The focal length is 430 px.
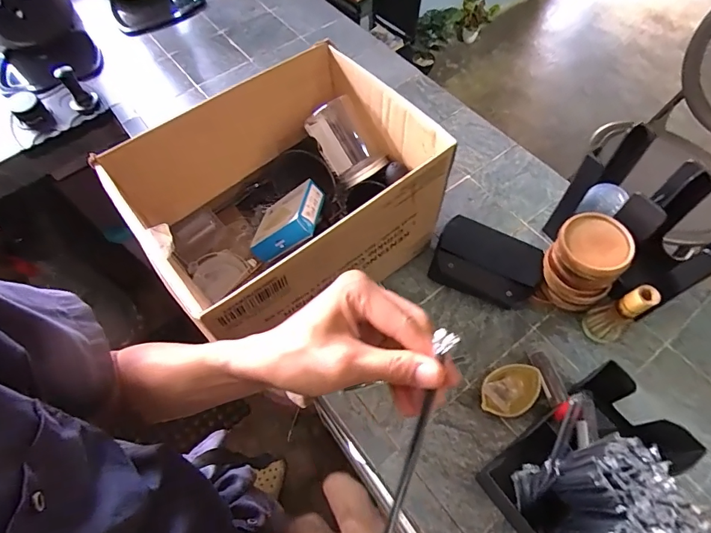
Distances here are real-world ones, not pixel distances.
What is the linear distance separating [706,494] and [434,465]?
0.377 meters

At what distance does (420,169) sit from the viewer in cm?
55.3

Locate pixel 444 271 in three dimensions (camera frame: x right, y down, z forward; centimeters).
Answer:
(15.2, 0.8, 72.5)

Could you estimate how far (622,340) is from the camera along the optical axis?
698 mm

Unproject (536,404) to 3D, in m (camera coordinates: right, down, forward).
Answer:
(0.270, 0.206, 0.635)

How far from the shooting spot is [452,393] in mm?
662

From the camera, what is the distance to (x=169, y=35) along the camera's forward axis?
1.163m

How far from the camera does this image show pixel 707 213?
49.98 inches

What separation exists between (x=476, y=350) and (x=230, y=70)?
88.8 centimetres

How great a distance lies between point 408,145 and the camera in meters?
0.658

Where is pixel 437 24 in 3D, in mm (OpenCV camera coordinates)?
(468, -1386, 2448)

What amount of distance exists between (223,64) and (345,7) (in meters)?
0.850

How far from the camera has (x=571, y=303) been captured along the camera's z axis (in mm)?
699

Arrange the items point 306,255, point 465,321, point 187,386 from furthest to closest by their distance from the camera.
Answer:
point 465,321 → point 306,255 → point 187,386

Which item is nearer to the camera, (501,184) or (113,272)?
(501,184)

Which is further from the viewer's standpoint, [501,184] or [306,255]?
[501,184]

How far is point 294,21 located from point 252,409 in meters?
1.315

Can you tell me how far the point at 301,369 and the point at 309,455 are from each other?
1.421 metres

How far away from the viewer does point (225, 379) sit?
0.342m

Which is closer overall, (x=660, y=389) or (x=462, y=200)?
(x=660, y=389)

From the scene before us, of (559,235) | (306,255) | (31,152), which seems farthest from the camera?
(31,152)

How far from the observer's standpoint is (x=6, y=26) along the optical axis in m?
1.049

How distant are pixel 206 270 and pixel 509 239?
20.73 inches
